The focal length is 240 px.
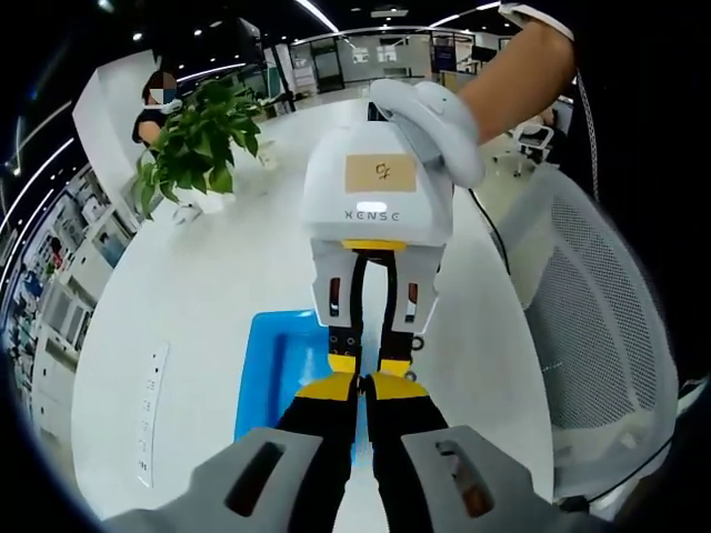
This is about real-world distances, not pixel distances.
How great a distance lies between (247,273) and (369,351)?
0.255 meters

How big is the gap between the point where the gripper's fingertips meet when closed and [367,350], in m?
0.158

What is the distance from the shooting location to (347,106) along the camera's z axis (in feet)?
3.775

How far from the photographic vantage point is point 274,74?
1111 millimetres

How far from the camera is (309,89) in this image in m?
4.322

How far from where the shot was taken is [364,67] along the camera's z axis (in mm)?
3966

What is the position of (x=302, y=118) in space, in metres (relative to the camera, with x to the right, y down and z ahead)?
(-0.329, -0.852, 1.118)

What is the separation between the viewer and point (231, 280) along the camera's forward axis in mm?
376

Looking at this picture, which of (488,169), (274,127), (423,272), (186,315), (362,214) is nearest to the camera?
(362,214)

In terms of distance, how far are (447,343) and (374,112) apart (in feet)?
0.818

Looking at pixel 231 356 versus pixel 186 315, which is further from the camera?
pixel 186 315

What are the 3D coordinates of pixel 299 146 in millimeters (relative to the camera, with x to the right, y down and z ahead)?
(-224, -447, 763)

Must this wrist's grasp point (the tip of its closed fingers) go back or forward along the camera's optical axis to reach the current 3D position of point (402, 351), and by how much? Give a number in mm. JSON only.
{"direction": "forward", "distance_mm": 36}

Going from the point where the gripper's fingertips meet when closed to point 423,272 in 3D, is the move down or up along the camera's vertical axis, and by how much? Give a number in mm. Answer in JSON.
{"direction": "up", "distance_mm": 55}

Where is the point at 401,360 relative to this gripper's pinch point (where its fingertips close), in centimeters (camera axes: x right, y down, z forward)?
(2.5, 0.6, 3.6)

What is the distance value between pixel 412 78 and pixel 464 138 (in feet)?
19.947

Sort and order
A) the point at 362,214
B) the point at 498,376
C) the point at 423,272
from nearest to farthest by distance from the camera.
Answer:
1. the point at 362,214
2. the point at 423,272
3. the point at 498,376

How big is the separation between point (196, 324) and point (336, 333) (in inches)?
12.51

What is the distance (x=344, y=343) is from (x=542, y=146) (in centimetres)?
230.8

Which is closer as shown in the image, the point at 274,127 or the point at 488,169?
the point at 274,127

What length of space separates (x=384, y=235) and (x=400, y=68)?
6.087 metres

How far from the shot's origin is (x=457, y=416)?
19.8 centimetres

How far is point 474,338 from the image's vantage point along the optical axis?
25.4 cm

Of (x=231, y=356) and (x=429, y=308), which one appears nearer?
(x=429, y=308)

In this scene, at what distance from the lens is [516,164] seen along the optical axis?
1819mm

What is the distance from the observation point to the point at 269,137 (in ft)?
3.137

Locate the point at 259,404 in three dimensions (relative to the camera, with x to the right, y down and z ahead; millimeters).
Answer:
(-115, 157, 216)
